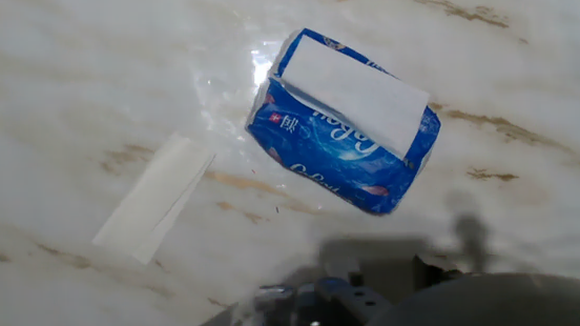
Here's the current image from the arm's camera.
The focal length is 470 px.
Query: How far is pixel 34,191 from me, looking through this camera?
Result: 42 centimeters.
Query: How far is pixel 98,74 from me, looking through this camera?
Result: 42 centimeters.
Query: How far is pixel 273,248 from me, looking through this camera?
Result: 42 centimeters.
Query: How far is pixel 87,263 from me, looking through this camera?
Result: 42 centimeters.
Query: How far is pixel 123,36 from me, looking through this camera?
Result: 42 centimeters.
Query: How far is pixel 380,72 from me, looking through this camera?
Result: 39 centimeters.
